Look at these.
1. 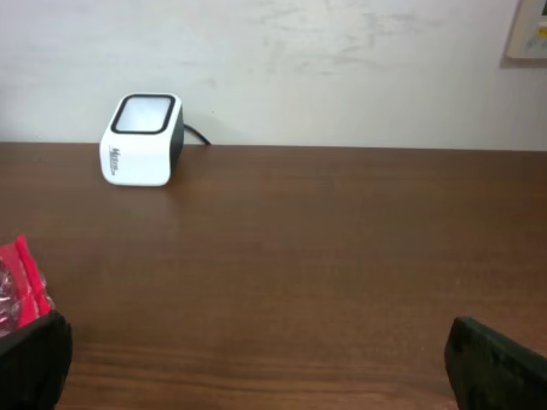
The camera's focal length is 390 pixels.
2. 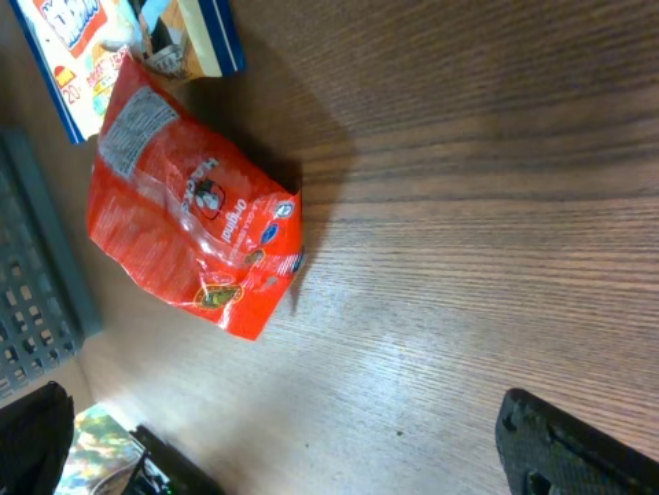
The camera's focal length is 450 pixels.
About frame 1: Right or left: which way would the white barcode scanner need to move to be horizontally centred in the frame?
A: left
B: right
B: right
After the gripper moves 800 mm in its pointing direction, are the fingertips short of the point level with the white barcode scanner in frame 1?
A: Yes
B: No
B: No
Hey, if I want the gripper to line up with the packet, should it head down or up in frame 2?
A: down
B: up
B: up
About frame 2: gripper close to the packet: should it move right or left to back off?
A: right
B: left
A: right
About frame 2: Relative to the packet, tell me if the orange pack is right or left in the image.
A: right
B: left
A: right
